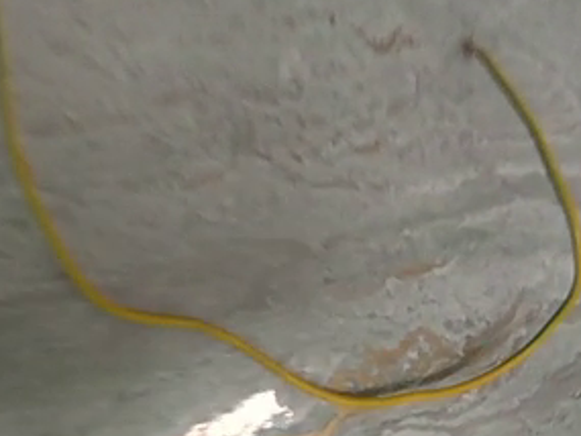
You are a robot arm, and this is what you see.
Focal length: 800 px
- Taking depth into account, what's the distance between the point at (268, 253) and the point at (537, 286)? [centimetres] A rough figure will do. Format: JSON
- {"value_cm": 7}
- depth of the point at (355, 186)
[centimetres] A rough figure will do. Format: JSON
- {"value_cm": 17}
- Can you tell how far the point at (433, 123) is from the camera? [centimetres] A rough figure will do. Format: JSON
- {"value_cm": 17}
- Camera-to-point at (537, 286) range? [centimetres] A rough figure will do. Format: JSON
- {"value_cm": 19}
- Camera-to-point at (268, 253) range? [centimetres] A rough figure will do. Format: JSON
- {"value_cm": 16}
- How far is it from the point at (180, 304) over to the point at (355, 186)? [centimetres] A rough figure will do. Format: JSON
- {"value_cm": 4}
